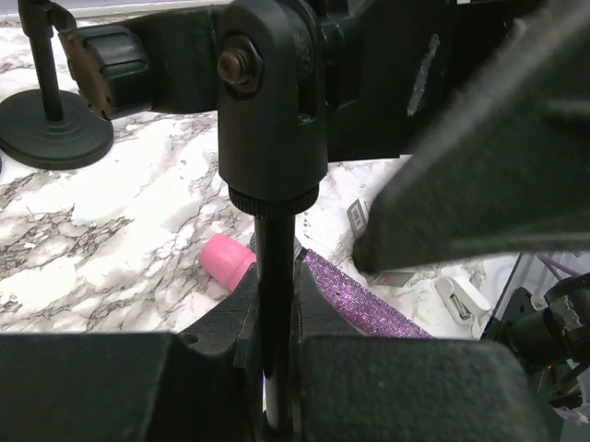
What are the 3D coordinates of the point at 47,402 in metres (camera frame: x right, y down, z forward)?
(-0.021, 0.015, 0.030)

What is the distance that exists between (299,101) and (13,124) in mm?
427

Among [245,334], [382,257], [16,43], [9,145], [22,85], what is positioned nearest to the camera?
[382,257]

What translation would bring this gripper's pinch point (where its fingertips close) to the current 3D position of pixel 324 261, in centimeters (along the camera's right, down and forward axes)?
(3.5, 2.0, 24.5)

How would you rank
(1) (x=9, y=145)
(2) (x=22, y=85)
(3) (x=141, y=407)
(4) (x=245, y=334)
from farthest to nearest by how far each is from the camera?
(2) (x=22, y=85)
(1) (x=9, y=145)
(4) (x=245, y=334)
(3) (x=141, y=407)

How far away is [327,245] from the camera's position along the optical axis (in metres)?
0.460

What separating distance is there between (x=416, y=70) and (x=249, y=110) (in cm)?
7.4

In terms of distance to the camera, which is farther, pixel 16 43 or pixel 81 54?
pixel 16 43

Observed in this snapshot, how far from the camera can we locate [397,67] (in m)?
0.111

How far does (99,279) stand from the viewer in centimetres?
33.2

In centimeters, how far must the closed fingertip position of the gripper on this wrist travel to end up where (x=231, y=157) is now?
8.3

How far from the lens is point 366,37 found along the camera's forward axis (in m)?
0.102

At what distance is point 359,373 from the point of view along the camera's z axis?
0.105 ft

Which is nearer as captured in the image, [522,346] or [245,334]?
[245,334]

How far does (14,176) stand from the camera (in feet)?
1.168

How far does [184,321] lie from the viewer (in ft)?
1.119

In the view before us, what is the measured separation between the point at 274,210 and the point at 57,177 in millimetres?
387

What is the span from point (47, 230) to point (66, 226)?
1.6 centimetres

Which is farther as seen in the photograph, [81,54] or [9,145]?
[9,145]

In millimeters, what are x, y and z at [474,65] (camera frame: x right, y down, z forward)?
(57, -51, 115)

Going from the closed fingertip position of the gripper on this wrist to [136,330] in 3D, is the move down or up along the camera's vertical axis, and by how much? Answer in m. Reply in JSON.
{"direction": "down", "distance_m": 0.075}

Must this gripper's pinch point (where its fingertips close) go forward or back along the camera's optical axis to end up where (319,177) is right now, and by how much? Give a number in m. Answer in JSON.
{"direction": "back", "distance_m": 0.071}

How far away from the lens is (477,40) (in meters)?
0.112

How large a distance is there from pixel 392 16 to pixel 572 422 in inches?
21.79

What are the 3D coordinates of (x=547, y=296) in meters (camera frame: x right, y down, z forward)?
(0.293, 0.084, 0.420)

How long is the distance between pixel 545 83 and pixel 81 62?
0.268 ft

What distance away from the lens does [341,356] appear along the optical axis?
33 mm
